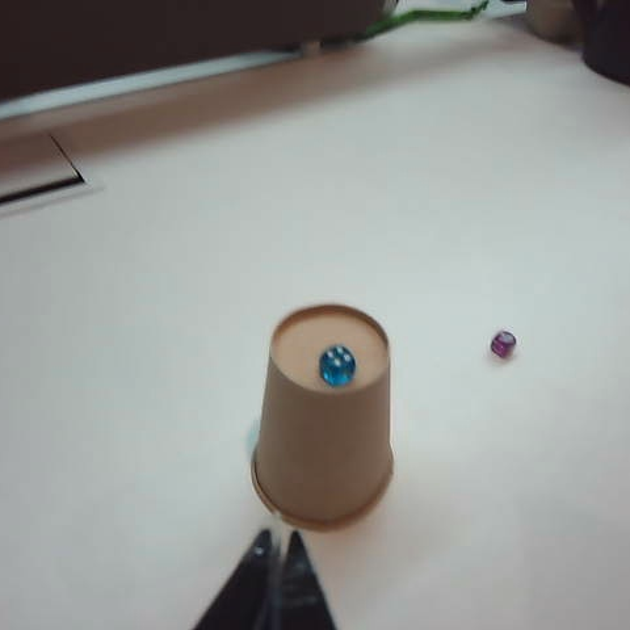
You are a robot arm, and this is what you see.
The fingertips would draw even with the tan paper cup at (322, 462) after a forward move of 14.3 cm.
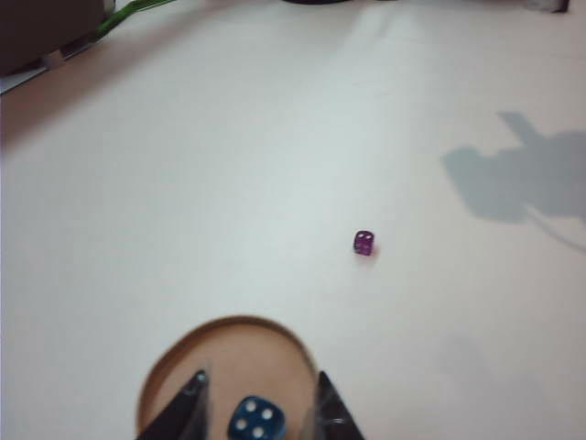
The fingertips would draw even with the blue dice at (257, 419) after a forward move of 0.6 cm.
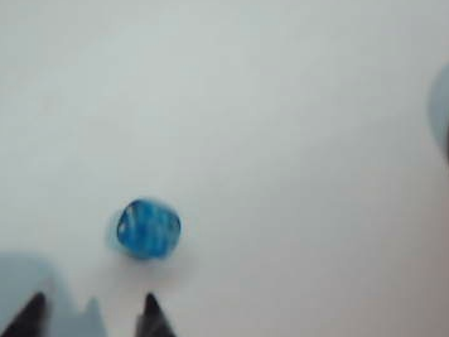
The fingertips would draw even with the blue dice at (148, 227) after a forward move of 4.8 cm.
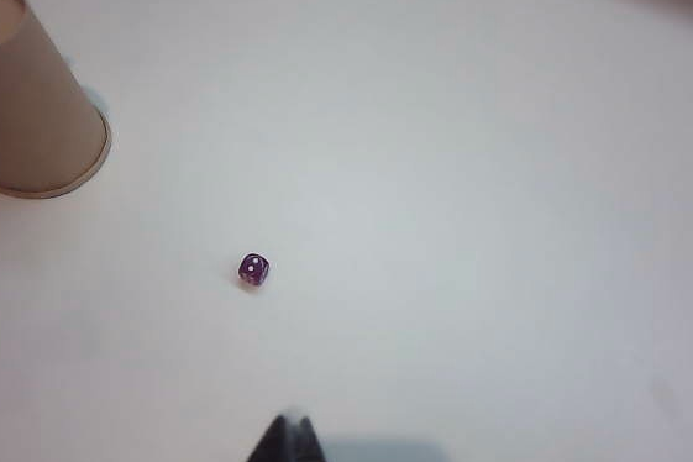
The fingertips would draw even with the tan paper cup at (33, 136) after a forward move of 19.3 cm.
